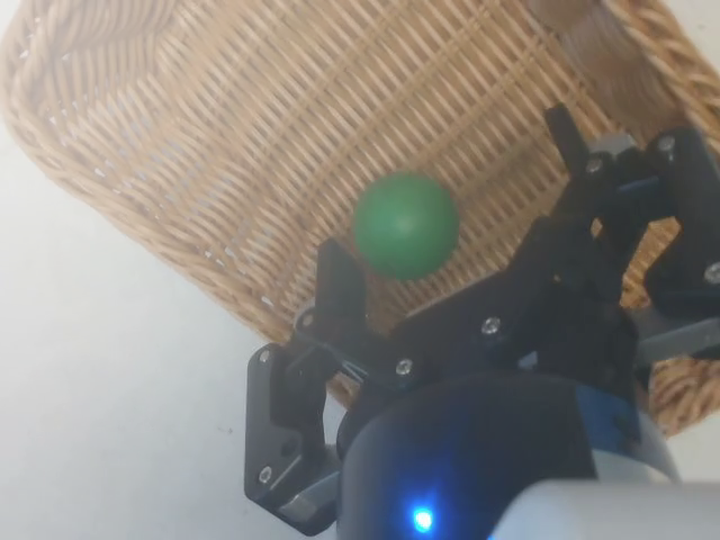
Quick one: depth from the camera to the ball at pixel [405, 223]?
27.1 cm
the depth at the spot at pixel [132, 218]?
26.2 cm
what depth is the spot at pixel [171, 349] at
36.8 cm
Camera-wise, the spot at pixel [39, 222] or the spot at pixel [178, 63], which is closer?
the spot at pixel [178, 63]
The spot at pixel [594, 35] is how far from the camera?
24.5 cm
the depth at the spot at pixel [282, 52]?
27.8 cm
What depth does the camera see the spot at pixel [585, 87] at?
28.1 cm
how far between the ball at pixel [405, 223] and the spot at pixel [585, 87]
9.3 cm
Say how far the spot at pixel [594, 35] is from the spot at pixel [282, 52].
11.9 cm
